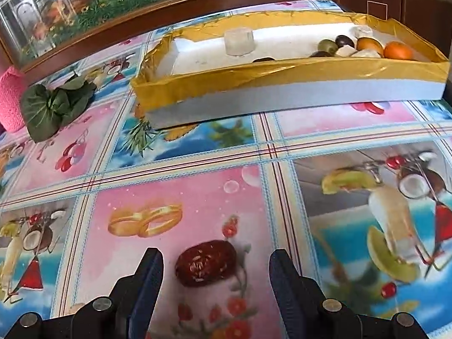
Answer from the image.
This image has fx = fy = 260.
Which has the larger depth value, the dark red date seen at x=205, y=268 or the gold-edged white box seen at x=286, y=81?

The gold-edged white box is deeper.

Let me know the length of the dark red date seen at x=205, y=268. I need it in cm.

close to 3.3 cm

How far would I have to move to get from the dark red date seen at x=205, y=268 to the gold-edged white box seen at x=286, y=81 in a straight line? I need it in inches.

Somewhere around 5.6 in.

